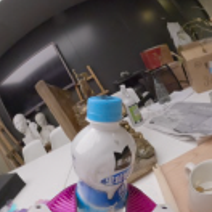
the white table located at (146, 188) to the white plastic bottle located at (103, 161) dist: 0.31 m
more remote of the white table located at (146, 188) and point (18, 119): point (18, 119)
nearer of the white plastic bottle located at (103, 161) and the white cup located at (207, 185): the white plastic bottle
point (44, 125) distance from viewpoint: 2.24 m
point-to-point distance point (44, 125)–point (18, 119): 0.50 m
point (68, 16) distance from viewpoint: 2.19 m
